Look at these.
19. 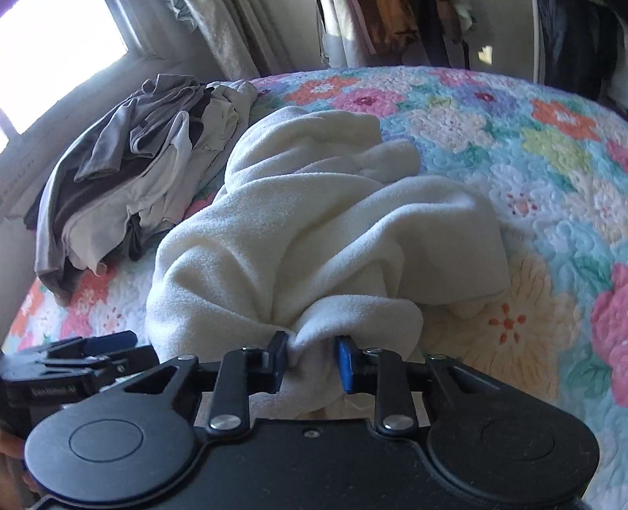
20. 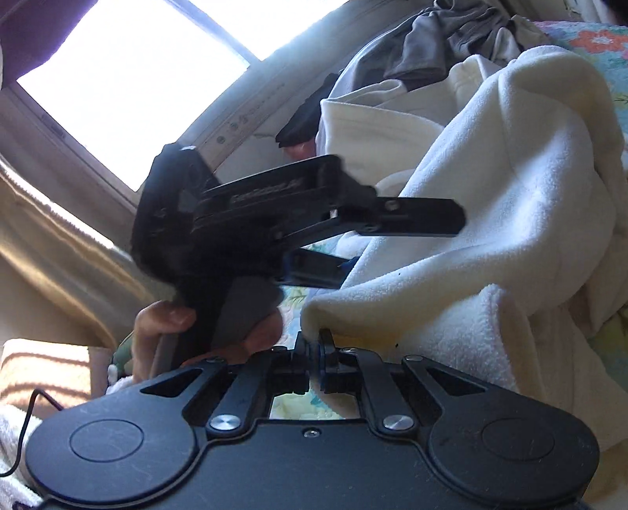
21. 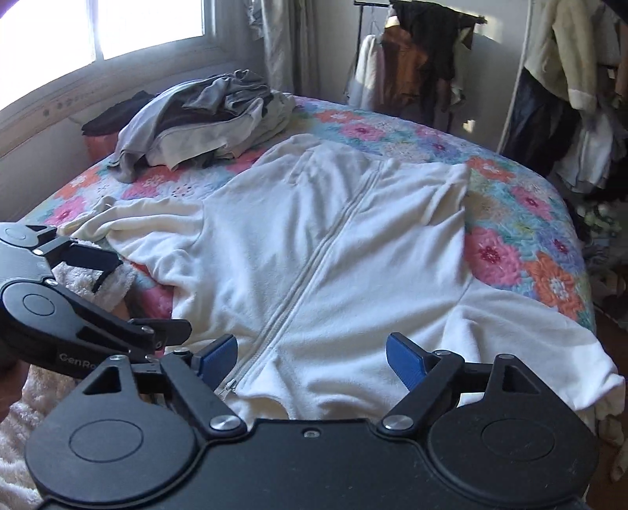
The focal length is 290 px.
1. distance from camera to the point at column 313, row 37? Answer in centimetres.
138.4
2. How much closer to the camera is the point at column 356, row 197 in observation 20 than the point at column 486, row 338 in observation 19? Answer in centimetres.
9.9
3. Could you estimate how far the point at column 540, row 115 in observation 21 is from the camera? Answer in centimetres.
83.5
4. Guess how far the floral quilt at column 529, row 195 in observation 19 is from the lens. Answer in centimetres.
28.8
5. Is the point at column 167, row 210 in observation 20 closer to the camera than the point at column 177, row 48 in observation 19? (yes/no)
yes
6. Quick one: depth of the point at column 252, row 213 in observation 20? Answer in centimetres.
12.0
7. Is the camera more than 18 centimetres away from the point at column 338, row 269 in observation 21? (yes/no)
yes
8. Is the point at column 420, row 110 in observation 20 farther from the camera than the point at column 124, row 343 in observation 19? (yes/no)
yes
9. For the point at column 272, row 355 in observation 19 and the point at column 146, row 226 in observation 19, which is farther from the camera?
point at column 146, row 226 in observation 19
